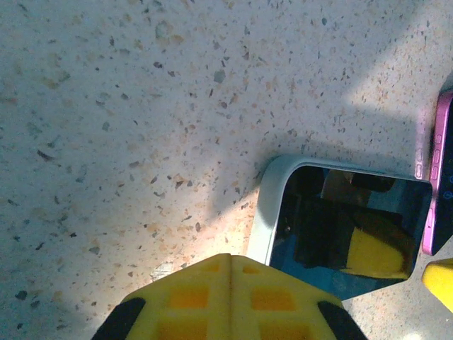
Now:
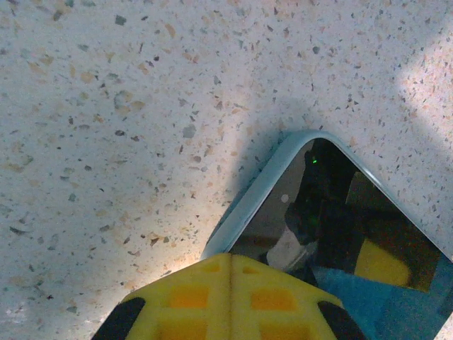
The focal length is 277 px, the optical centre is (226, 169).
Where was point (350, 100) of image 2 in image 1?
[344, 73]
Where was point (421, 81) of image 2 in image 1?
[392, 68]
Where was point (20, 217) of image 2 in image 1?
[49, 140]
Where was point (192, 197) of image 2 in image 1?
[217, 142]
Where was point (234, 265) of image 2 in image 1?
on the gripper
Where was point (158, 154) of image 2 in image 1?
[190, 94]
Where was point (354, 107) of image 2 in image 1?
[346, 80]
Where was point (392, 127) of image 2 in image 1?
[370, 104]
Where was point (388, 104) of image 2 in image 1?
[369, 83]
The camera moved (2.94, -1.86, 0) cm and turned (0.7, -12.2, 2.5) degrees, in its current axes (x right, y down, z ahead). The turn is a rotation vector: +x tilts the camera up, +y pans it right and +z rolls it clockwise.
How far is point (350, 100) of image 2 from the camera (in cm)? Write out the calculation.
Match in image 1: (344, 73)
Lens distortion: small
Corrected for the turn = (344, 73) rotated by (-0.7, 12.2, -2.5) degrees = (416, 58)
Parallax in x = 416 - 350 = 66 px
Pixels from centre = 416 - 226 = 190 px
Depth = (focal length * move right - pixels from centre * move ahead) / parallax = (277 * 2.94 - 190 * 0) / 66 = (814.38 - 0) / 66 = 814.38 / 66 = 12.3 cm
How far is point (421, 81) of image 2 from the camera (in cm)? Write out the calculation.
Match in image 1: (392, 68)
Lens distortion: small
Corrected for the turn = (392, 68) rotated by (-0.7, 12.2, -2.5) degrees = (479, 45)
Parallax in x = 479 - 421 = 58 px
Pixels from centre = 479 - 226 = 253 px
Depth = (focal length * move right - pixels from centre * move ahead) / parallax = (277 * 2.94 - 253 * 0) / 58 = (814.38 - 0) / 58 = 814.38 / 58 = 14.0 cm
